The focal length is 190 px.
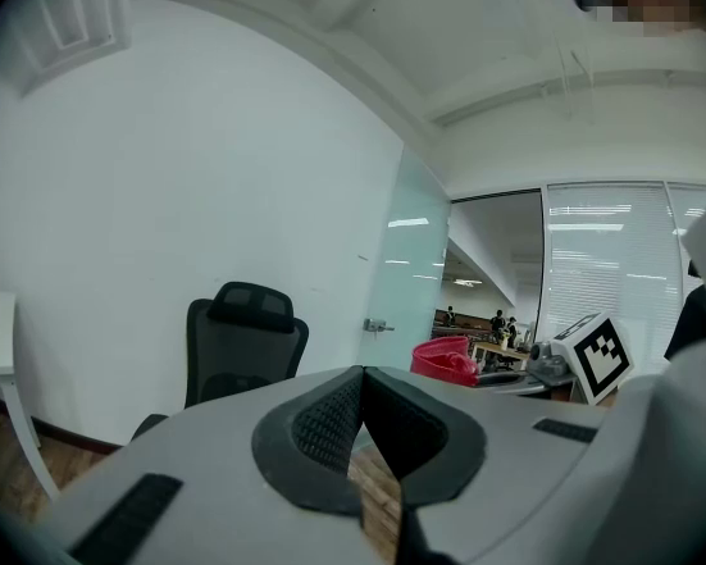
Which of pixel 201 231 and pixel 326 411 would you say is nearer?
pixel 326 411

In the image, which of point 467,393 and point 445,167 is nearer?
point 467,393

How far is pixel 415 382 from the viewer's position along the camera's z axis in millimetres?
89

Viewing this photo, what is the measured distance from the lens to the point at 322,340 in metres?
1.12

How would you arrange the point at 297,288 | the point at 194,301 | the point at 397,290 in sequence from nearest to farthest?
the point at 194,301 < the point at 297,288 < the point at 397,290

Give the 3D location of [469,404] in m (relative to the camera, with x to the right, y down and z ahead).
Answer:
(0.046, 0.050, 0.064)

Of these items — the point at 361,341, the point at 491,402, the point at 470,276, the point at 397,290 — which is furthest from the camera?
the point at 470,276

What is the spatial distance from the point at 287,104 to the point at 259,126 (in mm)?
244

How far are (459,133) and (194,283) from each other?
114.64 inches

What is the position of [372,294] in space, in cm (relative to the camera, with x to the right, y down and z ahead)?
(12.9, 7.8, 129.5)

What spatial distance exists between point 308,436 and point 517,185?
2197 mm

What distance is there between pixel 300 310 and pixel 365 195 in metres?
0.85

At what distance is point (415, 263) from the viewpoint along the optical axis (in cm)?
153.2

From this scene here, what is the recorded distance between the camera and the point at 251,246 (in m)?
0.85

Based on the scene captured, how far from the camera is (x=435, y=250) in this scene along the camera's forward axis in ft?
5.50

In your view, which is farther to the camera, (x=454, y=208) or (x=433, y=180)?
(x=454, y=208)

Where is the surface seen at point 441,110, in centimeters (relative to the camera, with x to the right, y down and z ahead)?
(104.6, -205.5, 169.1)

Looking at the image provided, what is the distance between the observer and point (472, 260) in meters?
2.87

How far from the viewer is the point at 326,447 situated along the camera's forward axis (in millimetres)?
74

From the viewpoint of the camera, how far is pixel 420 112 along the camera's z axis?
69.16 inches

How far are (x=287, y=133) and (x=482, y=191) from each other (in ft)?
5.88

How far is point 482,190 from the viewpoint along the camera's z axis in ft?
5.16

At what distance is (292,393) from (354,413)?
0.04 meters
